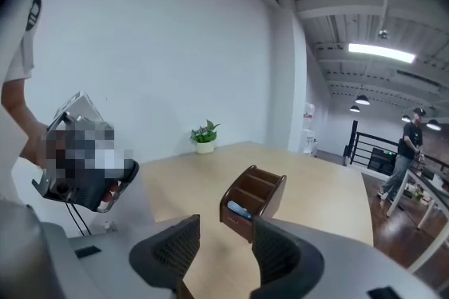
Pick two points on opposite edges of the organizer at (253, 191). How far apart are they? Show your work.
True size ≈ 16.3 cm
Edges: (231, 229), (271, 172)
Apparent size = √((271 − 231)² + (229 − 172)²) = 70 px
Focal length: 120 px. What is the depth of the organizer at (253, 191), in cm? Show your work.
Distance = focal length × true size ÷ apparent size = 120 × 16.3 ÷ 70 = 27.9 cm
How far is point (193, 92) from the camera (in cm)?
70.9
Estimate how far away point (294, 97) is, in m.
1.166
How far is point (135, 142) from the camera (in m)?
0.570
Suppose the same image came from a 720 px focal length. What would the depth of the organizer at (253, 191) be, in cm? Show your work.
Distance = focal length × true size ÷ apparent size = 720 × 16.3 ÷ 70 = 167.7 cm
